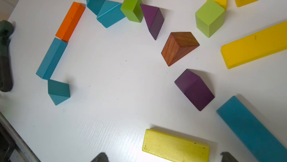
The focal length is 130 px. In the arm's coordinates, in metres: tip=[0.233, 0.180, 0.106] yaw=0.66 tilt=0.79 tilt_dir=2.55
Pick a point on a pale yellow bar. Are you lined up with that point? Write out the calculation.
Pale yellow bar: at (176, 149)
Going straight down, the gripper lands at: (182, 145)
Offset right in the image ≈ -0.008 m
Offset up in the image ≈ -0.005 m
Image right, in the arm's axes = (cos(yaw), sin(yaw)) = (cos(0.66), sin(0.66)) = (0.790, 0.613)
Image up, in the arm's axes = (-sin(yaw), cos(yaw)) = (-0.613, 0.790)
Move = offset right · image right + offset up · image up = -0.008 · (0.790, 0.613) + (-0.005) · (-0.613, 0.790) = (-0.003, -0.009) m
Goal = tip + move = (0.233, 0.180) + (-0.003, -0.009) = (0.230, 0.171) m
Distance to move = √((-0.003)² + (-0.009)²) = 0.009 m
Lined up (within 0.02 m)? 0.009 < 0.02, so yes
